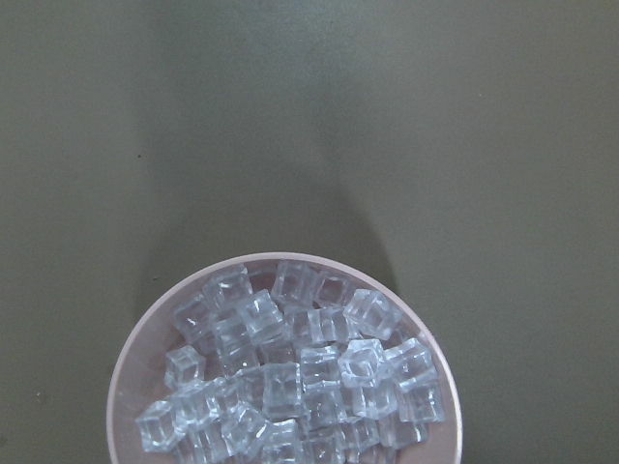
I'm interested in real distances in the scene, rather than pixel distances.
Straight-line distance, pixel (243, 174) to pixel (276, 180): 0.026m.
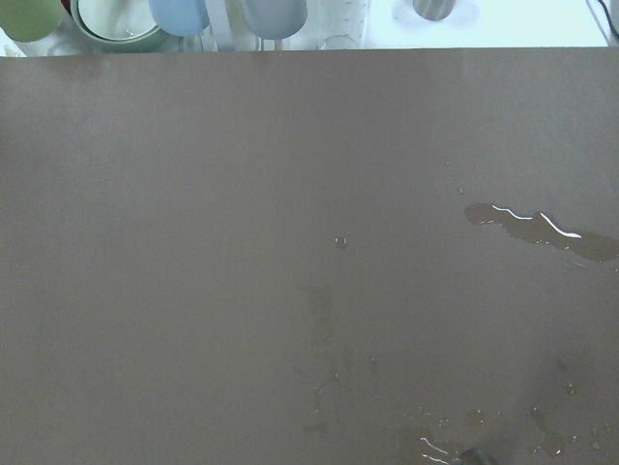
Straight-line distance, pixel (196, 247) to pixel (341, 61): 0.256m.
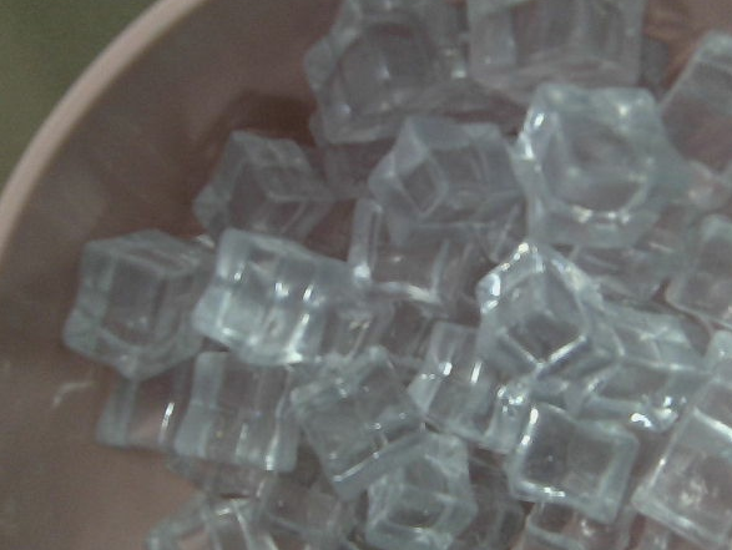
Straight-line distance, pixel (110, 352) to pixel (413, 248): 0.068m.
